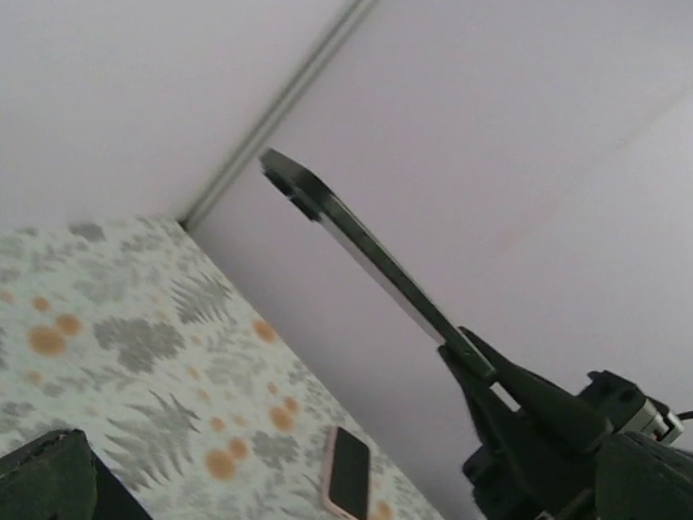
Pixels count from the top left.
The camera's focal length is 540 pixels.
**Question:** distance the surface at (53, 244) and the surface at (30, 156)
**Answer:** 0.147 metres.

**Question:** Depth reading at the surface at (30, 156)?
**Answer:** 0.588 metres.

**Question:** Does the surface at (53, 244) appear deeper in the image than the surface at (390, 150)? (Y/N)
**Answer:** N.

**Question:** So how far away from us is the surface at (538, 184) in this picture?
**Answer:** 0.804 metres.

